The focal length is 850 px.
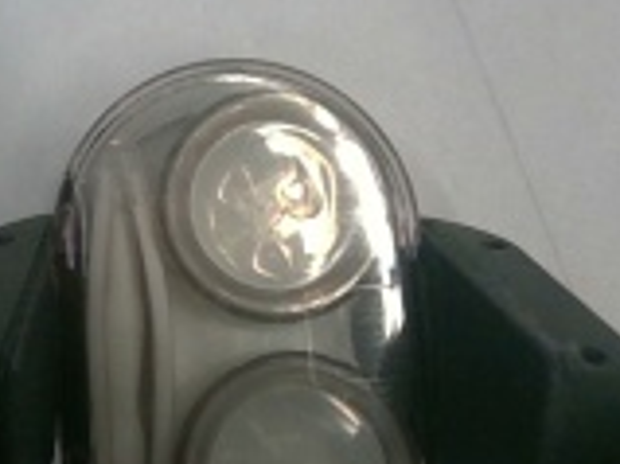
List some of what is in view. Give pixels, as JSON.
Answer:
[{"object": "clear oval case", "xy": [239, 352]}]

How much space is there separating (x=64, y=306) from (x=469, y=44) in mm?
68

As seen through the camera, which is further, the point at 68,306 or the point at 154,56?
the point at 154,56

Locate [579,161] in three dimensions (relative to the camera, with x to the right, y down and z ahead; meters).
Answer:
(0.035, -0.009, 0.121)

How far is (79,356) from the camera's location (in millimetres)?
85

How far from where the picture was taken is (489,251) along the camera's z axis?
0.09 metres

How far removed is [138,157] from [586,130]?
6.7 cm

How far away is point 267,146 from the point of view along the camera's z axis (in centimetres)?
8.5

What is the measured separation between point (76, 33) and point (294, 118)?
0.142 ft

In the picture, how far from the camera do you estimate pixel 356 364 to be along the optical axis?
0.273ft

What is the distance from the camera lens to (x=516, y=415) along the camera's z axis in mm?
76

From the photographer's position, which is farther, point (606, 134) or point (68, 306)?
point (606, 134)

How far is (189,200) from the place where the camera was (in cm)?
8.1

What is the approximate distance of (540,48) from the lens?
4.84 inches

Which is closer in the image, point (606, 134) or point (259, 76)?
point (259, 76)

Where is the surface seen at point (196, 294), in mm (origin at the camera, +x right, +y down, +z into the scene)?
(-11, 6, 81)

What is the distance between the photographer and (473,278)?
0.277 feet
